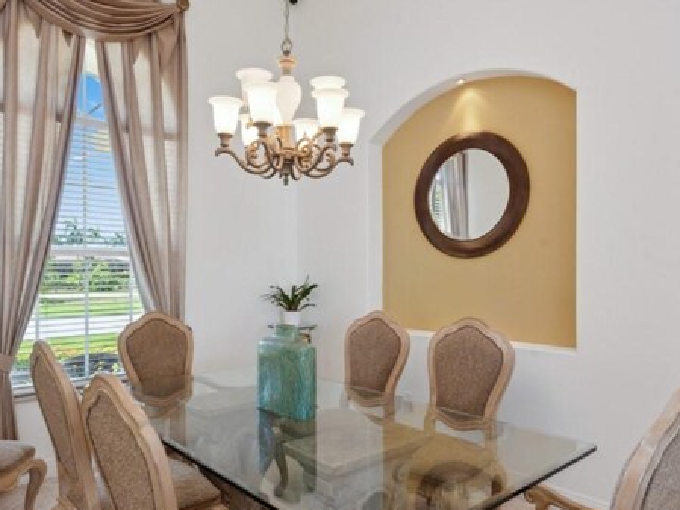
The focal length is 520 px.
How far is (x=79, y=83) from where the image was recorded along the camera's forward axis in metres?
3.41

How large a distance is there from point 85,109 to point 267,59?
1.66 meters

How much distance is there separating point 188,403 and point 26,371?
58.8 inches

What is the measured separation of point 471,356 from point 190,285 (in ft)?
7.34

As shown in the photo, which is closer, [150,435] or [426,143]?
[150,435]

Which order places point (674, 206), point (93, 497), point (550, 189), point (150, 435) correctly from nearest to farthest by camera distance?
point (150, 435)
point (93, 497)
point (674, 206)
point (550, 189)

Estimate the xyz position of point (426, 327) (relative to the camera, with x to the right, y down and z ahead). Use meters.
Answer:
(0.62, 0.54, 3.82)

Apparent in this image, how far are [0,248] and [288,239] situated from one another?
2304 mm

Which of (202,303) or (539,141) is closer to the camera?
(539,141)

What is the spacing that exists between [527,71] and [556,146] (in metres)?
0.47

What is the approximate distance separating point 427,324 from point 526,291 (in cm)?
77

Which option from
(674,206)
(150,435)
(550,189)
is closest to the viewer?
(150,435)

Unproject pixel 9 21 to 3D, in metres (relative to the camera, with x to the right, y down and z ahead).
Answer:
(-1.99, -1.40, 3.00)

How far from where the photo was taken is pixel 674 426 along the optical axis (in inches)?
46.3

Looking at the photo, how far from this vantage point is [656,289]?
267 cm

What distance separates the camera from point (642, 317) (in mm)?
2710

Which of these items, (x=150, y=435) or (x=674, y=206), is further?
(x=674, y=206)

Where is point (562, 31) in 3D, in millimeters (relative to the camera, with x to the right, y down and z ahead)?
(1235, -1249, 3011)

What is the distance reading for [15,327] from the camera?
295cm

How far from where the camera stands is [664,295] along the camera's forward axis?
2645 mm

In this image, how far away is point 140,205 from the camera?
354 centimetres

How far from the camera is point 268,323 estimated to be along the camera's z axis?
14.6ft

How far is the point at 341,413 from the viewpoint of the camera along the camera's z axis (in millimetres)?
2360
